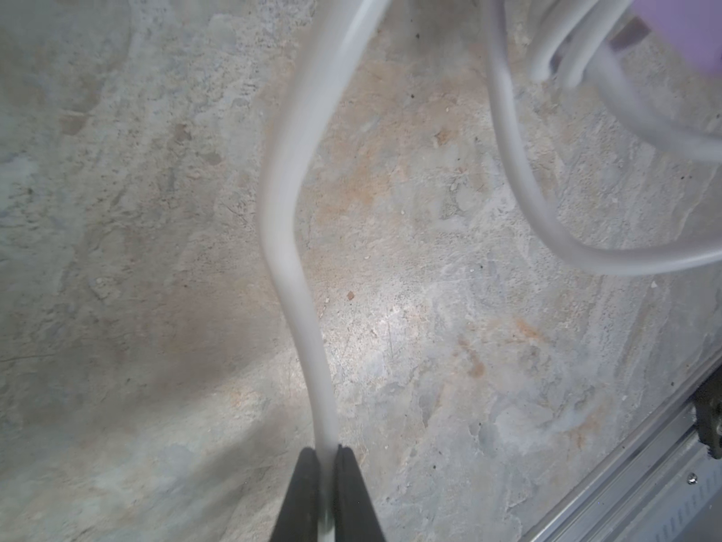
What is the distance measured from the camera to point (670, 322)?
0.888 feet

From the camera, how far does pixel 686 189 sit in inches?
10.11

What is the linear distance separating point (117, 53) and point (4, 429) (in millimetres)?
129

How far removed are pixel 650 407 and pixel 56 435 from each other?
1.289ft

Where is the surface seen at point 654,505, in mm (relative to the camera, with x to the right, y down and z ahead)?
(250, 188, 284)

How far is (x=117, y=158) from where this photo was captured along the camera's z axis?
10.0cm

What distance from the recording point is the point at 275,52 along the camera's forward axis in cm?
12.0

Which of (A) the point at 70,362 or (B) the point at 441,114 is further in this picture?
(B) the point at 441,114

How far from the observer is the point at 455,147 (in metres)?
0.162

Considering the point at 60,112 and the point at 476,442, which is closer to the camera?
the point at 60,112

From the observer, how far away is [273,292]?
12.8 cm

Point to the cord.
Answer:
(287, 197)

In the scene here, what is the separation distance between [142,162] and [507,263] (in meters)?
0.186

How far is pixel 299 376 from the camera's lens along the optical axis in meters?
0.136

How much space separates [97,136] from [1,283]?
5.6cm

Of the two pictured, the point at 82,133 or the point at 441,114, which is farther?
the point at 441,114

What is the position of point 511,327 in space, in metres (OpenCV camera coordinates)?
(0.089, 0.033, 0.194)

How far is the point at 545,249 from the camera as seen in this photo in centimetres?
19.9
